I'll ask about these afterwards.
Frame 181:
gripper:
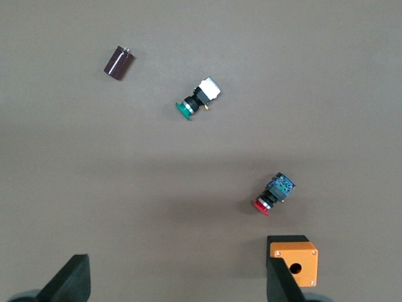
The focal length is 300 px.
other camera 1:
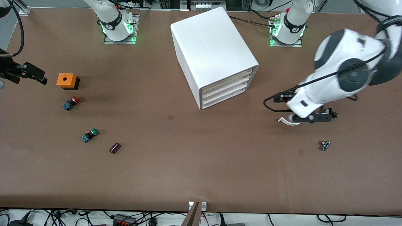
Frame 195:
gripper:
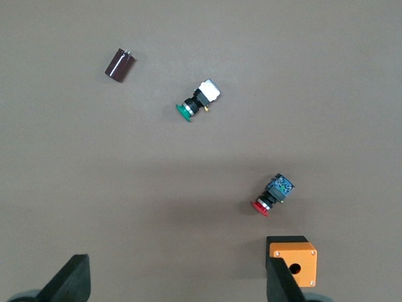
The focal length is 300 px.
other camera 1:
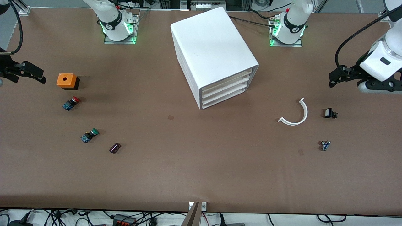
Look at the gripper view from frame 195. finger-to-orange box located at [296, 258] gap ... 43.1 cm
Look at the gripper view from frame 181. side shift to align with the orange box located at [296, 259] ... right 18.4 cm
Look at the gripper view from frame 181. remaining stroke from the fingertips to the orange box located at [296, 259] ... 34.8 cm
